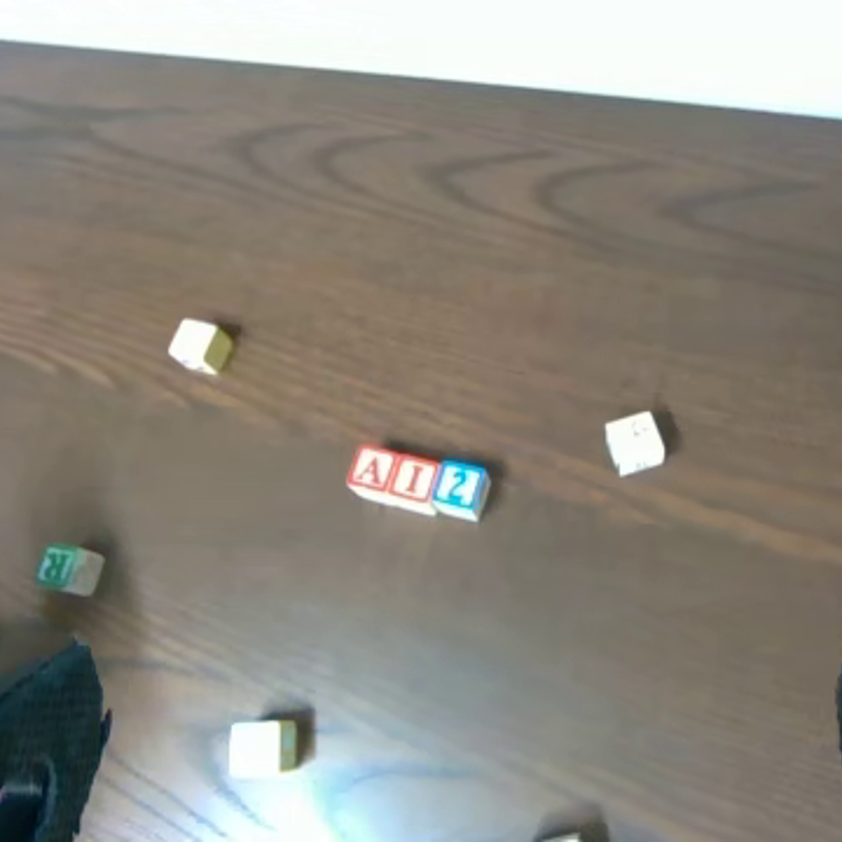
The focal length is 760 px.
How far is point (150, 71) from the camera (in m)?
0.764
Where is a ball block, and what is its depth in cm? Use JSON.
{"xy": [68, 574], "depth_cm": 53.3}
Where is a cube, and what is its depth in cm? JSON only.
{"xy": [202, 342], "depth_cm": 58.6}
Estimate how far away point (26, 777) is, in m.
0.084
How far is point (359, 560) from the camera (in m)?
0.528
